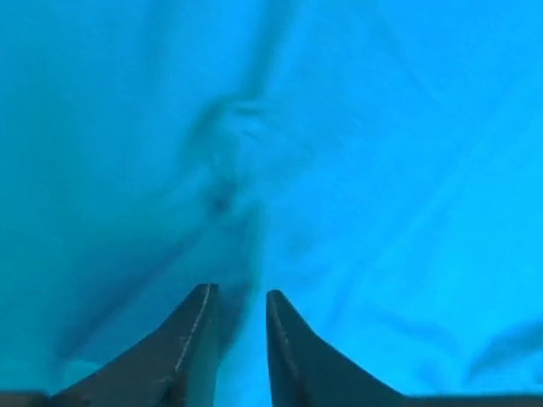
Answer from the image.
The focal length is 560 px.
[request] Give the depth of point (540, 144) relative to the camera.
[reply] 20.4 cm, roughly.
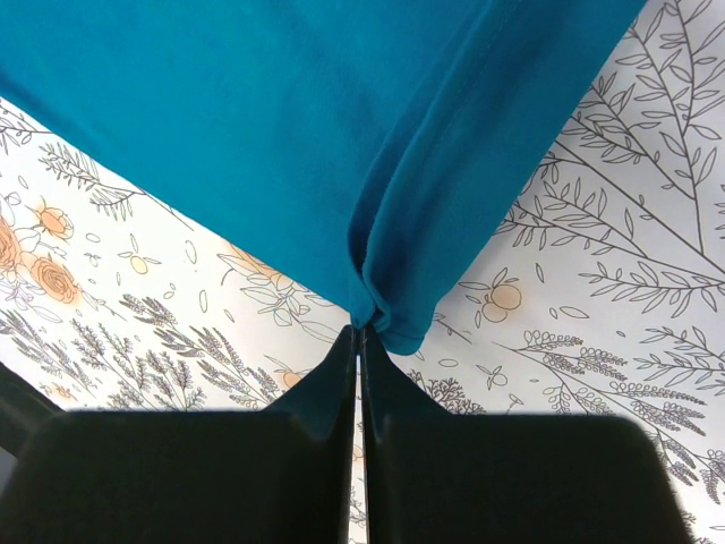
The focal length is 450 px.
[request] Give the depth of point (378, 77) relative to the camera.
[reply] 13.0 cm, roughly.
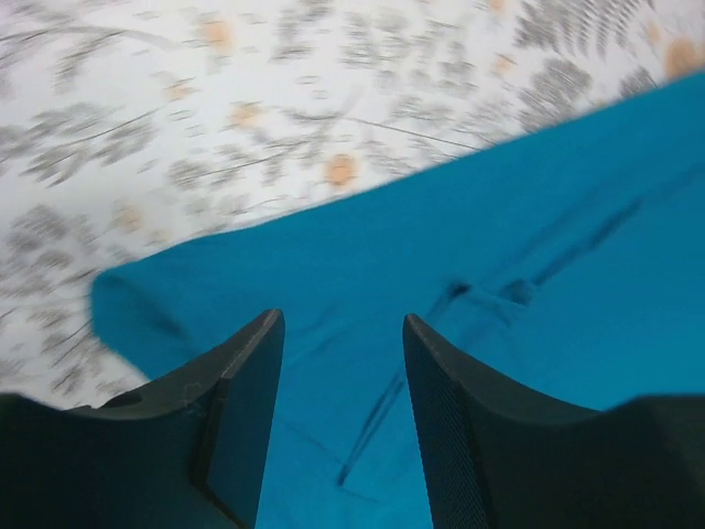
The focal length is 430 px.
[request] Give the depth of point (224, 169) relative to the camera.
[reply] 25.4 cm, roughly.
